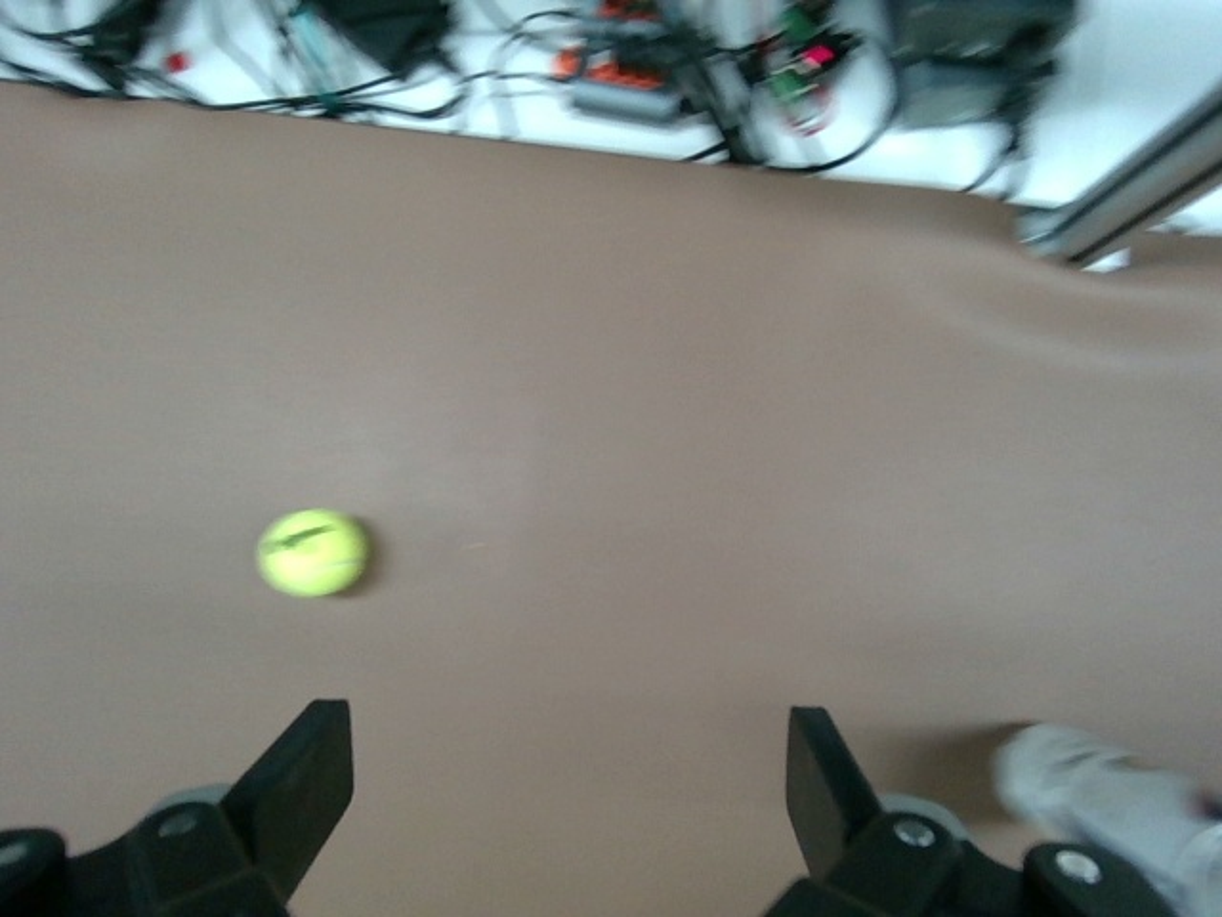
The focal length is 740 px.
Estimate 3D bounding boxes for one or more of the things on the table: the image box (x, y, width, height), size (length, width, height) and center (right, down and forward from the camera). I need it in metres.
1. yellow tennis ball: [256, 508, 113, 90]; [0.077, 0.066, 0.055]; [-0.232, 0.074, 0.591] m

